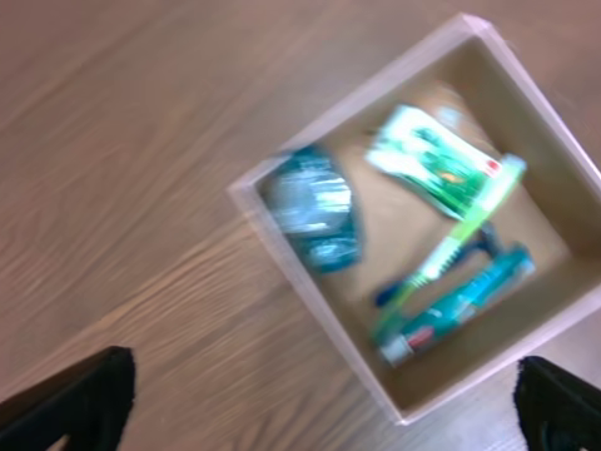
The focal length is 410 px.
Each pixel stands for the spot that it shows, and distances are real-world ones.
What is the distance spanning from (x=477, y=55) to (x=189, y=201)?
0.868 ft

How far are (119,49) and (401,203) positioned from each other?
0.301 m

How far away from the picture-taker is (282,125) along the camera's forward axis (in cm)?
36.8

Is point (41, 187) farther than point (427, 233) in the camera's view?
Yes

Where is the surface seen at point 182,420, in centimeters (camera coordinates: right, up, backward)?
(-10.8, -17.9, -37.8)

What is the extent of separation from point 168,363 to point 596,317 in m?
0.377

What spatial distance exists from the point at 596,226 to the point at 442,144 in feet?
0.397

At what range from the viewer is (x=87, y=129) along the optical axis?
1.303 feet

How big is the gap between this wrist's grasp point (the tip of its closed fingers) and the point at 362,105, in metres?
0.203

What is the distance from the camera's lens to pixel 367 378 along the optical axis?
25.3 centimetres

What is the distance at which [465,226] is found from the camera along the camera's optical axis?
32.0 cm

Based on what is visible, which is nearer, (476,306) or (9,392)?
(476,306)

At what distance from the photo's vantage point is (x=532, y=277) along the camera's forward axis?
0.329m

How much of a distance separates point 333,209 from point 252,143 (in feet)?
0.418

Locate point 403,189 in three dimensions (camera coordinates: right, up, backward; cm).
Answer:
(9.0, 3.1, -34.9)

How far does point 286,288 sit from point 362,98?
0.182m

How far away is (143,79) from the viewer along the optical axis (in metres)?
0.389

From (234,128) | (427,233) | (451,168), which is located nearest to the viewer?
(451,168)

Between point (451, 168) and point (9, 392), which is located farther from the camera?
point (9, 392)

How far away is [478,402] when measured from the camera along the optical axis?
0.338 m

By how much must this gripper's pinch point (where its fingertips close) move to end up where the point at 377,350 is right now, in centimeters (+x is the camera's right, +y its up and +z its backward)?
(6.1, -7.2, -24.8)

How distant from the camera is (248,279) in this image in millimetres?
370

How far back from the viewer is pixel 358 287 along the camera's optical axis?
353 mm

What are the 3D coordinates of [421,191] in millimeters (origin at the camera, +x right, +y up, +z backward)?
(98, 28, -326)

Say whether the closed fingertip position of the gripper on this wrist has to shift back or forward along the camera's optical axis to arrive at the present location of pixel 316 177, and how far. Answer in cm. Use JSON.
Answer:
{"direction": "forward", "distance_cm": 18.0}

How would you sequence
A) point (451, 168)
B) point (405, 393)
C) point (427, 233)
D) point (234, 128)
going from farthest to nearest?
point (234, 128), point (427, 233), point (451, 168), point (405, 393)

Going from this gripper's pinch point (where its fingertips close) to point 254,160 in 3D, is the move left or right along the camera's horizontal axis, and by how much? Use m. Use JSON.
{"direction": "left", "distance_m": 0.045}
